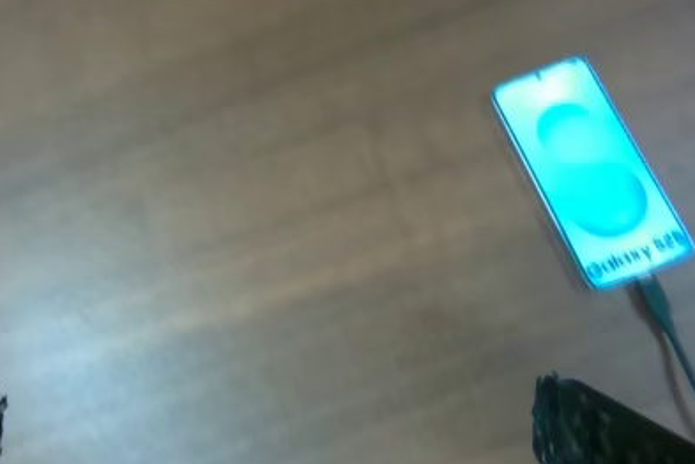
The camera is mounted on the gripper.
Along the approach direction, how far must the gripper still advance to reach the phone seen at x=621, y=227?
24.3 centimetres.
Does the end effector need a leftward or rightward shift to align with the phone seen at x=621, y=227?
Right.
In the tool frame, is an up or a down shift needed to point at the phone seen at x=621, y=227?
Down.
